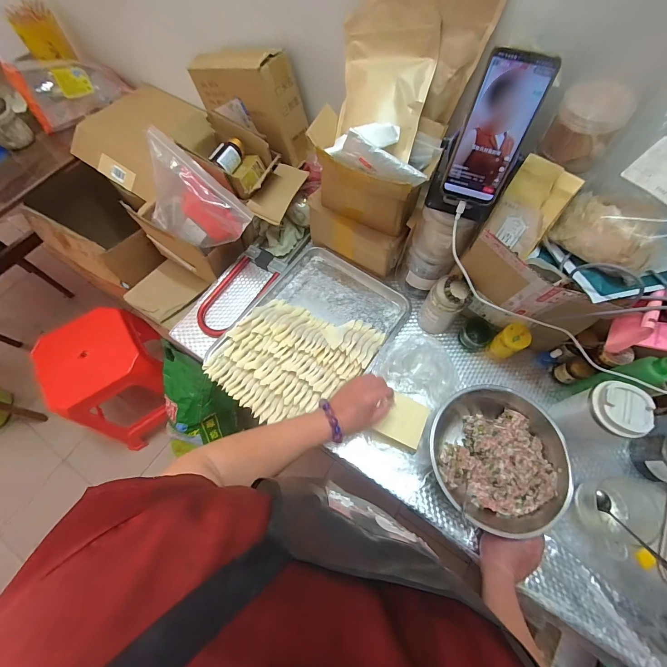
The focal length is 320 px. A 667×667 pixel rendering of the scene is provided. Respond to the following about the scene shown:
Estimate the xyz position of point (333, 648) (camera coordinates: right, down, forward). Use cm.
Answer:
(0.0, 17.4, 17.6)

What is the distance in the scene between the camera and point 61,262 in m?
1.642

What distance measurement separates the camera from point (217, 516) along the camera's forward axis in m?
0.232

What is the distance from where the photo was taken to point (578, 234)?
1.564 ft

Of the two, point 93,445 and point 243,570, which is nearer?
point 243,570

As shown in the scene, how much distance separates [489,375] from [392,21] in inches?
26.05

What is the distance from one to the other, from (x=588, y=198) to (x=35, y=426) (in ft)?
6.513

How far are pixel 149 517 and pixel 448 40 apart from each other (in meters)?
0.710

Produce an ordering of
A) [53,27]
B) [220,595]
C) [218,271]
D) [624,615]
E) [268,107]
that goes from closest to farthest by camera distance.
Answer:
[220,595] < [624,615] < [268,107] < [218,271] < [53,27]

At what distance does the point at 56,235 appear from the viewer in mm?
956

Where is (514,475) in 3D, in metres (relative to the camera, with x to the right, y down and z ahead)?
(0.309, 0.242, 0.545)

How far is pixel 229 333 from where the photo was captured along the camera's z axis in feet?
2.223

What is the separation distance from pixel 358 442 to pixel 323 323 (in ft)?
0.865

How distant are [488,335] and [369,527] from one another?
1.679 ft

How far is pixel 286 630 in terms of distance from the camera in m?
0.177

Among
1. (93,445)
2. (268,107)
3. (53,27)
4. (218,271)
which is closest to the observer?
(268,107)

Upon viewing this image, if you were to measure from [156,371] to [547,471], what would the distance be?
43.13 inches

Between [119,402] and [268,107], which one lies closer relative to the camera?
[268,107]

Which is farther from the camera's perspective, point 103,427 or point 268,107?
point 103,427

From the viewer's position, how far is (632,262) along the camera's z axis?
0.427 metres

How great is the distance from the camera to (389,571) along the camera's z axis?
244 millimetres

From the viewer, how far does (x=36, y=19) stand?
100.8cm

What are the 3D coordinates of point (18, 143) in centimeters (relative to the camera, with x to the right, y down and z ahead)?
(-95.2, -57.3, 96.2)
